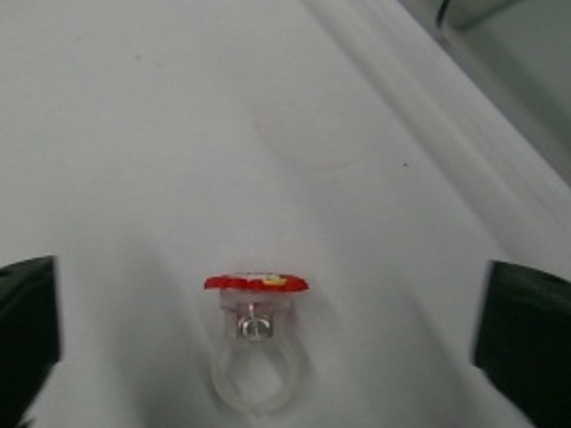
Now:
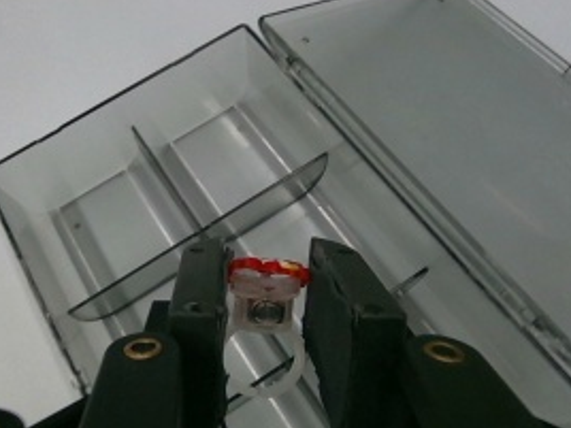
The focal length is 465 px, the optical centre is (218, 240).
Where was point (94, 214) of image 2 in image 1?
out of view
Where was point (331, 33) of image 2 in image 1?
out of view
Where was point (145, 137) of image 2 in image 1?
out of view
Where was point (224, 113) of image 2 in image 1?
out of view
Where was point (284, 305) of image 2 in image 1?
on the gripper
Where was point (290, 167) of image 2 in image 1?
out of view
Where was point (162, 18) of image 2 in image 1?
out of view
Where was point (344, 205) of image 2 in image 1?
out of view
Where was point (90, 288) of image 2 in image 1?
out of view
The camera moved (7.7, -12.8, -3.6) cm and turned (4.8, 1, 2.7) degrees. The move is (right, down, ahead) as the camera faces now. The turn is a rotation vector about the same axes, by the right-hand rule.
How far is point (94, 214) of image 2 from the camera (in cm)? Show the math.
In image 1: out of view, so can't triangulate
Estimated depth ~ 21.7 cm
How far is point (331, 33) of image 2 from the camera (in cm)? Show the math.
In image 1: out of view, so can't triangulate
Estimated depth ~ 23.8 cm
